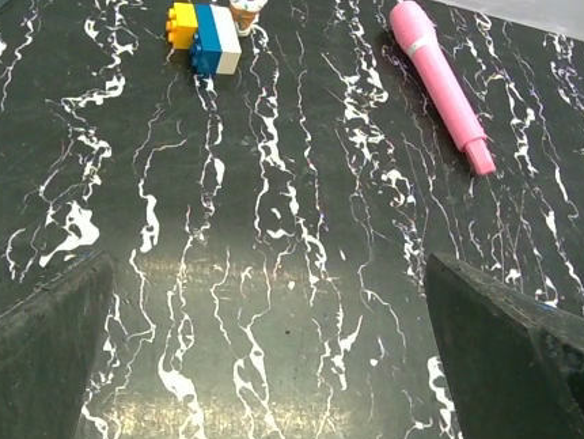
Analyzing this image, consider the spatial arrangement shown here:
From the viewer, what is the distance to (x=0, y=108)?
43.1 cm

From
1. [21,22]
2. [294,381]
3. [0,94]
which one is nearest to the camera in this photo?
[294,381]

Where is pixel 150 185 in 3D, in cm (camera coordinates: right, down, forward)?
(-11.9, -2.9, 44.4)

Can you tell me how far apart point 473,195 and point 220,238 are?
28.3 cm

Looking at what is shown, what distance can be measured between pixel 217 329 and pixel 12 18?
0.349 metres

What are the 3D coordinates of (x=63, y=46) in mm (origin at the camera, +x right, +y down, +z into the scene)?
(-214, -161, 483)

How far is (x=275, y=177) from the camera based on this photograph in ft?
1.612

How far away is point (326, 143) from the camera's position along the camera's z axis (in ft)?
1.749

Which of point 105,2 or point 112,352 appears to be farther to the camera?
point 105,2

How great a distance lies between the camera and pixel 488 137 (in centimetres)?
62.2

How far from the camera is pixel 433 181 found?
0.557 meters

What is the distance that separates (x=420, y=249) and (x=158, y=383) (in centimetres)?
26.8

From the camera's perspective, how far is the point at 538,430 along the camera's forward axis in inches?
3.58

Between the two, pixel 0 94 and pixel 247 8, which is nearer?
pixel 0 94

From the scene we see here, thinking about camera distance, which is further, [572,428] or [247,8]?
[247,8]

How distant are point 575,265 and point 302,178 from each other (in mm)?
307

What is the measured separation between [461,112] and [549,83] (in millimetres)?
230

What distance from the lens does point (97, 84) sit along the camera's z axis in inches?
18.68

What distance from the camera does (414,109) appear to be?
0.604 meters

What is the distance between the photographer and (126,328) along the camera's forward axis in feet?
1.252

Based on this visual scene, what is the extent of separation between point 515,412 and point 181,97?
45.3 cm

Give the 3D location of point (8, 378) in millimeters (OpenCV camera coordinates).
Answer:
(-50, 28, 93)

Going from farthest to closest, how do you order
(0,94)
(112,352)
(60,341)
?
(0,94), (112,352), (60,341)
